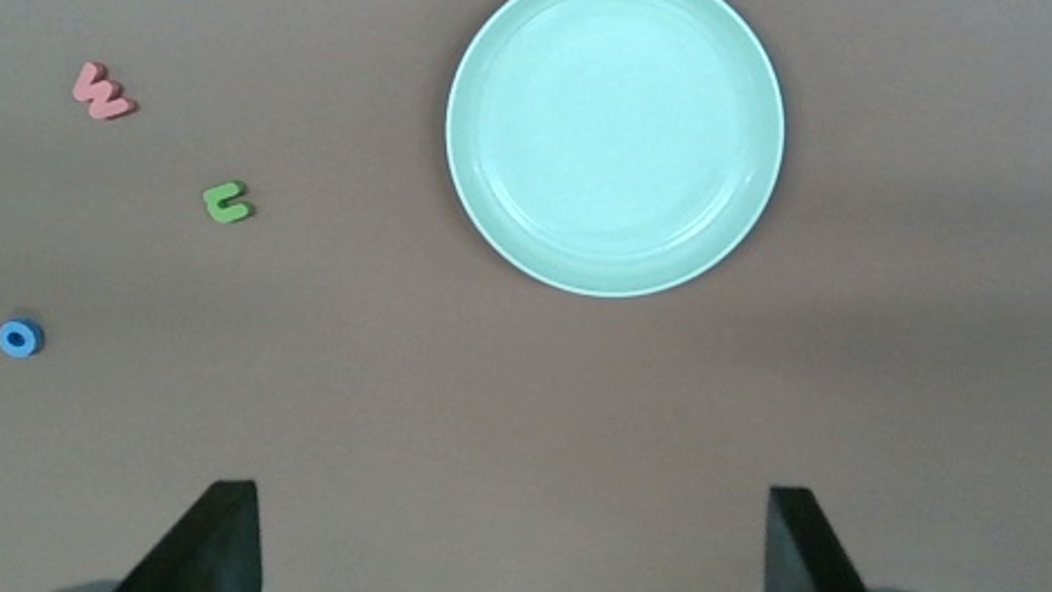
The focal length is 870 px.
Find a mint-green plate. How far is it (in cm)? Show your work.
Pixel: (613, 103)
Endpoints: (447, 130), (782, 130)
Size in pixels = 782 − 447 = 335 px
Physical size ≈ 19.7 cm
Distance = focal length × physical size / size in pixels = 870 × 19.7 / 335 = 51.2 cm
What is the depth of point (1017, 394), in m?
0.561
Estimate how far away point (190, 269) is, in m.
0.560
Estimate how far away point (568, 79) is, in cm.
52.0
